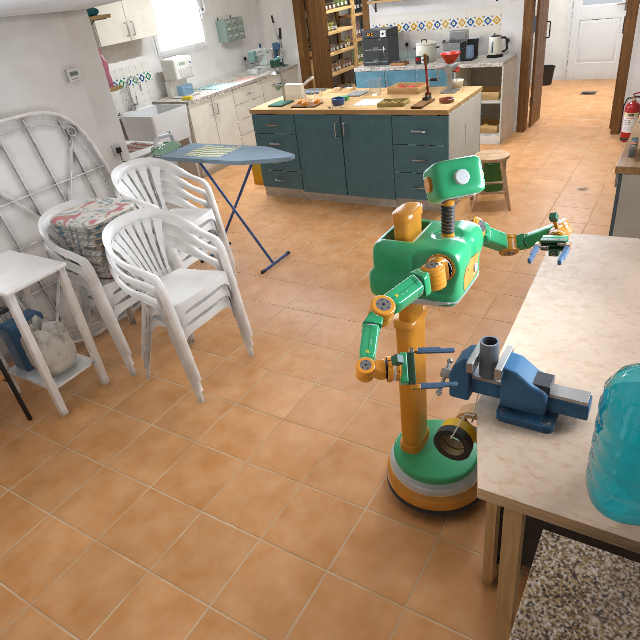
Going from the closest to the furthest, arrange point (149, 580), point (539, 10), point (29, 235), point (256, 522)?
point (149, 580) < point (256, 522) < point (29, 235) < point (539, 10)

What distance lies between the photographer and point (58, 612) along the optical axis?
2.13 m

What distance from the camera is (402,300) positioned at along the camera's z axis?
63.23 inches

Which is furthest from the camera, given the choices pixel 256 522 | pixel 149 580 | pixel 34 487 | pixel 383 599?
pixel 34 487

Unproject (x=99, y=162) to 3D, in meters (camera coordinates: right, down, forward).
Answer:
(-1.538, -1.099, 3.922)

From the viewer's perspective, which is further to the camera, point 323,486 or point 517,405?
point 323,486

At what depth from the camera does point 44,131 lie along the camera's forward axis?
11.885 ft

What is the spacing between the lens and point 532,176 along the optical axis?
5.47 meters

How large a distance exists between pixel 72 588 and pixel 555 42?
972.4cm

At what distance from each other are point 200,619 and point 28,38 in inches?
135.82

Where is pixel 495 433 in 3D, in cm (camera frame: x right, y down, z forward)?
(46.2, 29.9, 147.9)

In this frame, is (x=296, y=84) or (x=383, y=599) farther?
(x=296, y=84)

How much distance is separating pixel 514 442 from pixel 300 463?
1.37 m

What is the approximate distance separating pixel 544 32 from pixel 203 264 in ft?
16.42

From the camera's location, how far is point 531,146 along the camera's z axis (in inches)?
246.99

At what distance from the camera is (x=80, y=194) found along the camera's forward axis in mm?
3801

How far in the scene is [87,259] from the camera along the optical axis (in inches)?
124.13

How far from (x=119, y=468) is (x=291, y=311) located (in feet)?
5.08

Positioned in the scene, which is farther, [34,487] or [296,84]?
[296,84]

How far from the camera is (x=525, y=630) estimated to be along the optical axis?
1047mm

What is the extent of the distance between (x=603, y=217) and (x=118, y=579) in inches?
166.87

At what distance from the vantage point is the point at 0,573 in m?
2.31

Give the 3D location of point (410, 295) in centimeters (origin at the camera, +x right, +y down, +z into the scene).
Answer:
(26.1, -7.1, 162.1)
